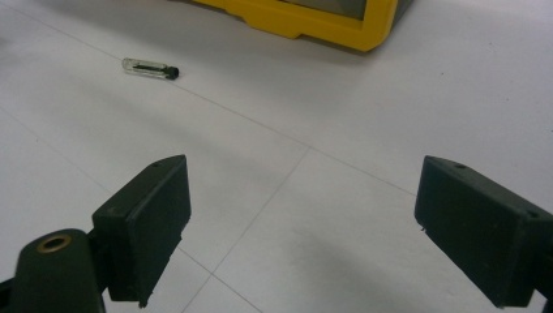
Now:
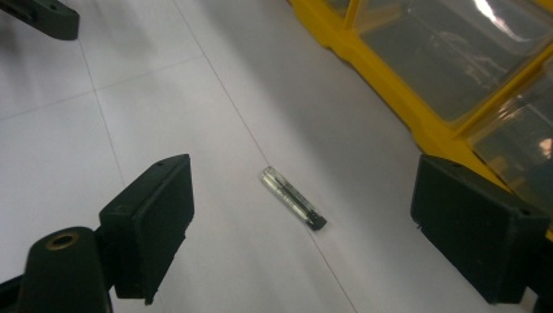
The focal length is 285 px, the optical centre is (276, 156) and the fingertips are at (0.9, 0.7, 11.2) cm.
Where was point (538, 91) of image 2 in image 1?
out of view
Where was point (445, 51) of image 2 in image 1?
out of view
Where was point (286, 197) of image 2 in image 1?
[145, 72]
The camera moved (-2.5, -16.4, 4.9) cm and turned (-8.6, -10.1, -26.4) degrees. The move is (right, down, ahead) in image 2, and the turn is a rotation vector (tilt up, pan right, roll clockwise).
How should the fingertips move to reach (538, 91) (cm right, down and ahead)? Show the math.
In image 1: out of view, so can't triangulate
Estimated depth ≈ 13.5 cm
Right of the camera ≈ 12.6 cm
Down from the camera ≈ -3.1 cm
From the fingertips = (right, down, depth) - fingertips = (12.6, -3.1, 13.5) - (0.9, 0.7, 11.2) = (11.7, -3.8, 2.3) cm
Between the fingers? no
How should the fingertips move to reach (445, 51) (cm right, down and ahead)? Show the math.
In image 1: out of view, so can't triangulate
Estimated depth ≈ 16.9 cm
Right of the camera ≈ 10.2 cm
Down from the camera ≈ -6.3 cm
From the fingertips = (right, down, depth) - fingertips = (10.2, -6.3, 16.9) - (0.9, 0.7, 11.2) = (9.3, -7.0, 5.7) cm
Between the fingers? no
